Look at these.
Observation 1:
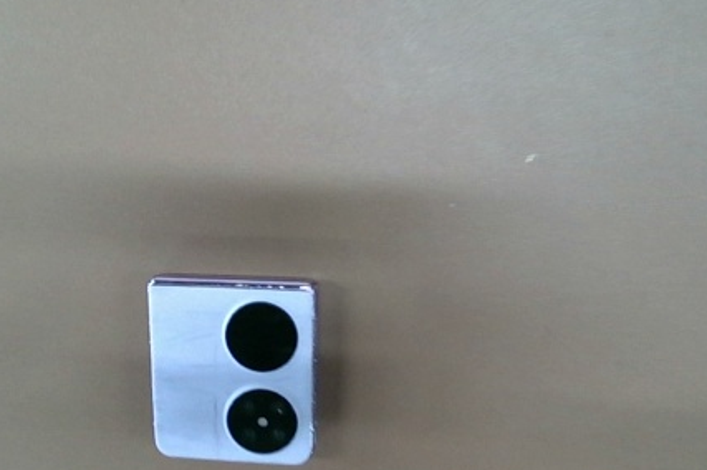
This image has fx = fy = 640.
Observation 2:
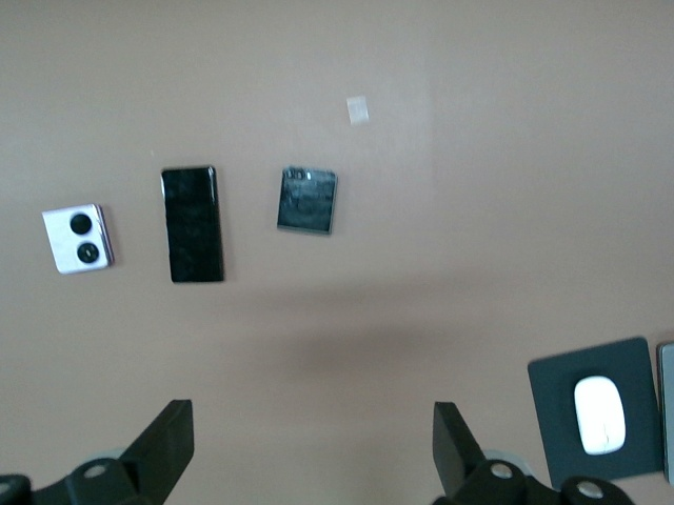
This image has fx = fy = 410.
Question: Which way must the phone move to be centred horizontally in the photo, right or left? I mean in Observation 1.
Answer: right

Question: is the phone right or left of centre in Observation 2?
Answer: left

